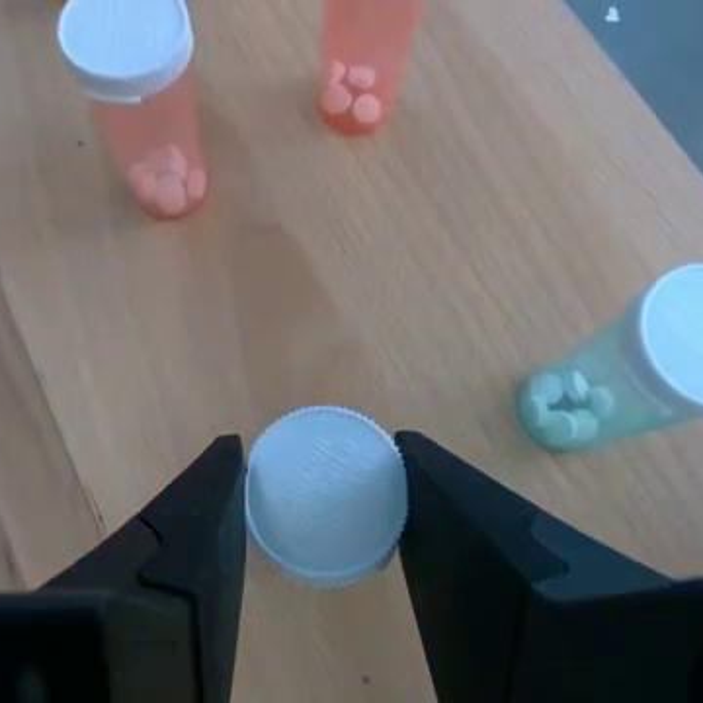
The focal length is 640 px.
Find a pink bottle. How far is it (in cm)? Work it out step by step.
Position in the image: (356, 94)
Endpoints: (323, 65), (405, 68)
Span in the image = sqrt((405 - 323)^2 + (68 - 65)^2) = 82 px
Physical span ≈ 2.2 cm
Distance from the camera = focal length * physical span / span in the image = 640 * 2.2 / 82 = 17.2 cm
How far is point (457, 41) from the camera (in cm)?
19.6
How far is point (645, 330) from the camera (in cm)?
10.6
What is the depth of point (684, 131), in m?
1.352
